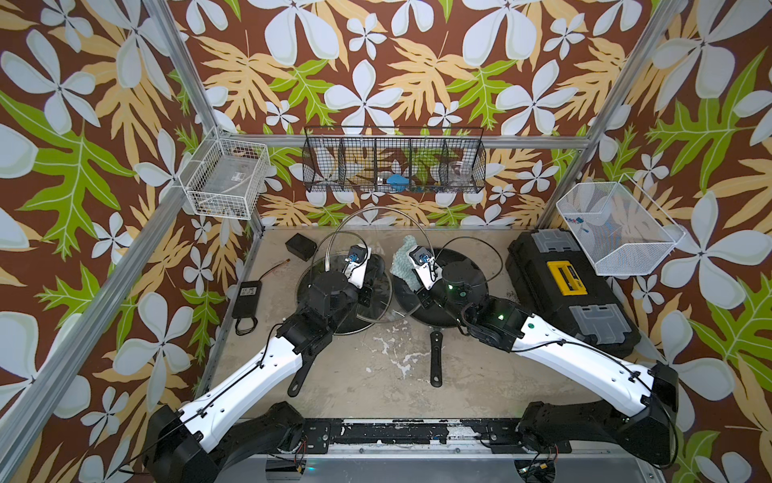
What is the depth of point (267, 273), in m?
1.08
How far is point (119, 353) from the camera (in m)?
0.60
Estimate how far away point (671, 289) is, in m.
0.69
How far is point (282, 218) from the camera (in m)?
1.24
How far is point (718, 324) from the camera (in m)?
0.58
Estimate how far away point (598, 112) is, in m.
0.90
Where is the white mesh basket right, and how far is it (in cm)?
(622, 231), 83.2 cm
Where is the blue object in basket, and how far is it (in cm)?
(399, 182), 95.2 cm
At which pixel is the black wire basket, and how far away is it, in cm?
(399, 160), 102.0 cm
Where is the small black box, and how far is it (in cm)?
(304, 249), 110.0 cm
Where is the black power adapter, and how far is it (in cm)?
(247, 300), 100.1 cm
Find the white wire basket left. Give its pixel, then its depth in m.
(226, 178), 0.871 m
